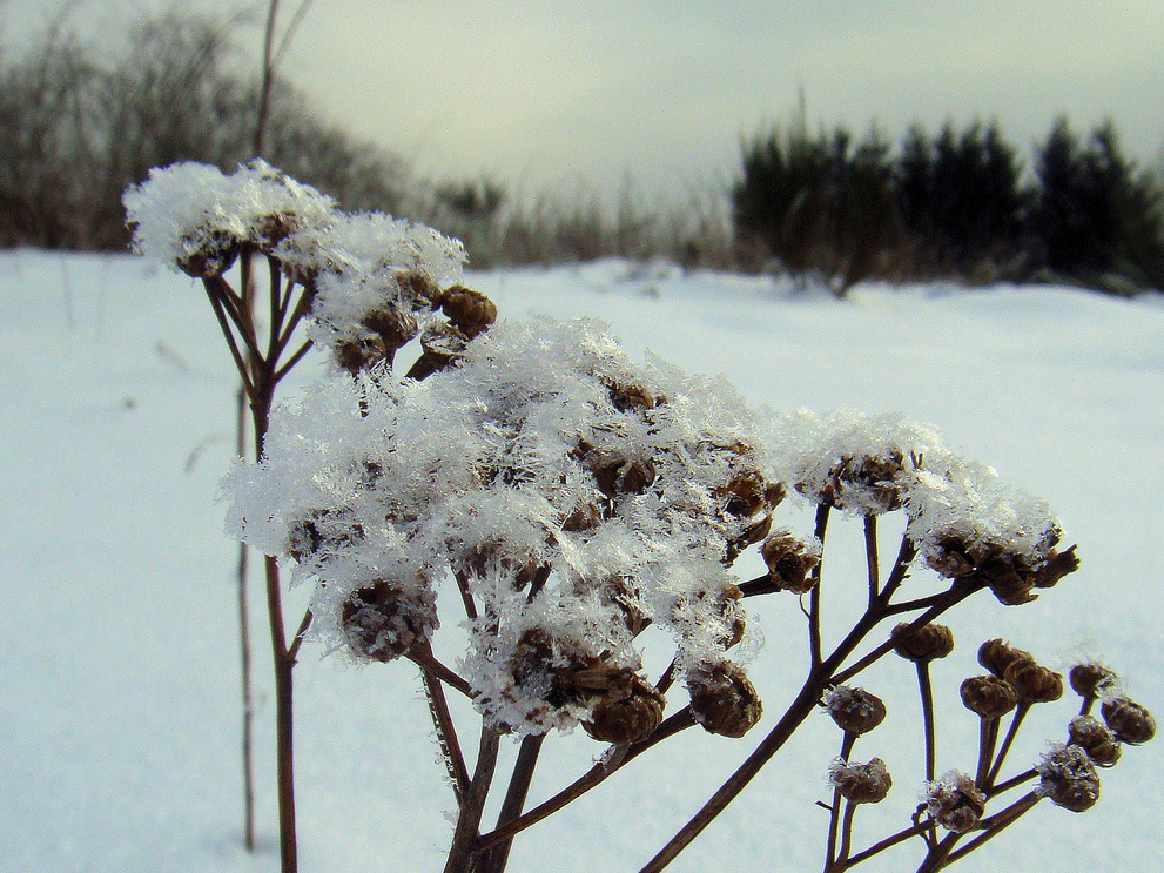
**Question:** Let's figure out how wide the clump of snow on flower @ x=520, y=508 is. Round it. Spell it out.
**Answer:** Six centimetres

**Question:** If I'm looking through this camera, how far away is the plant stem @ x=717, y=800? Round it. Spell it out.
**Answer:** Fifteen centimetres

**Question:** Roughly how far is the plant stem @ x=717, y=800 from the clump of snow on flower @ x=520, y=508 in the actual scene? Round it. Spell it out.
**Answer:** Four centimetres

